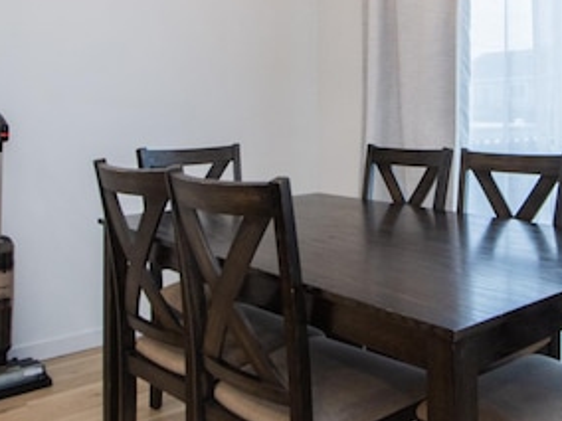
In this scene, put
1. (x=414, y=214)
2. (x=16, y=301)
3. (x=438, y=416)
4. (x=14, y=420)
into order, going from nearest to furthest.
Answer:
(x=438, y=416)
(x=414, y=214)
(x=14, y=420)
(x=16, y=301)

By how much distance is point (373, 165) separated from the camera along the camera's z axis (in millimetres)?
2591

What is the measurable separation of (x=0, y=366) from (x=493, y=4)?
2.72 m

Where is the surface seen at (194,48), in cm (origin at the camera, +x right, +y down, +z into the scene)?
(-48, -92, 338)

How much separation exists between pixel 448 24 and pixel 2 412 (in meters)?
2.55

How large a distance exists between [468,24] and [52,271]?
2.36 meters

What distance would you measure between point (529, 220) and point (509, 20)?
1123mm

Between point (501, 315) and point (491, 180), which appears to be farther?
point (491, 180)

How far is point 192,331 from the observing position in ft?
5.05

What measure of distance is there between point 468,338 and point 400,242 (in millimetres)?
661

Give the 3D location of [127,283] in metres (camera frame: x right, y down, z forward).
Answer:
(-0.44, 0.20, 1.89)

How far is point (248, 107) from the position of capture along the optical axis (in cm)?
362

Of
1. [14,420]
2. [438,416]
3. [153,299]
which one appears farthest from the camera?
[14,420]

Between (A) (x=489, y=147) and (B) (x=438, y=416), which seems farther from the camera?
(A) (x=489, y=147)

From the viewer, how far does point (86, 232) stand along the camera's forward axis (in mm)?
3173

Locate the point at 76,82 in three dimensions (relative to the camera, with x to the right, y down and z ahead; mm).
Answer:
(-1000, -648, 3044)

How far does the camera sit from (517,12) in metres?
2.61

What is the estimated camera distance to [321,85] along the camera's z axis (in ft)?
12.6

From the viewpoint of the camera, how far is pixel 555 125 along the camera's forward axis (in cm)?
253

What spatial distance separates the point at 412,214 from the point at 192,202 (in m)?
1.01

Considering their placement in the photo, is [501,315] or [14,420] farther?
[14,420]

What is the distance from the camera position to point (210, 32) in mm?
3415

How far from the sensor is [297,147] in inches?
152
